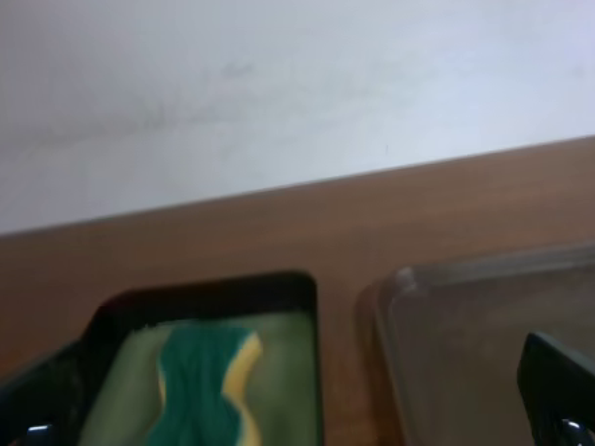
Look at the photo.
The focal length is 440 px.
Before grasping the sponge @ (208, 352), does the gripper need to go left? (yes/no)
Yes

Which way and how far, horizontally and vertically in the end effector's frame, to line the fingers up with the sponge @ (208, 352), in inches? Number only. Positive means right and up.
(-2.8, -6.2)

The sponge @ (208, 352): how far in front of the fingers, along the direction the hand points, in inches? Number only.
6.3

